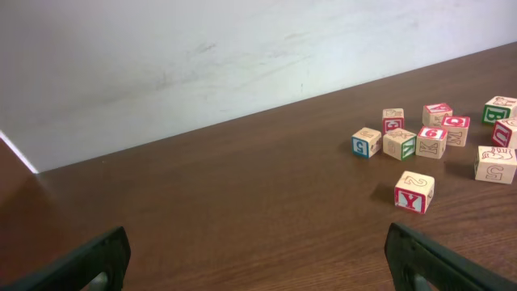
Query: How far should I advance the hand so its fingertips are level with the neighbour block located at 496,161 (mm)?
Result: 176
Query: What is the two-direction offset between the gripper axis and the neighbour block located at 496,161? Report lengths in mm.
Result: right: 258 / down: 67
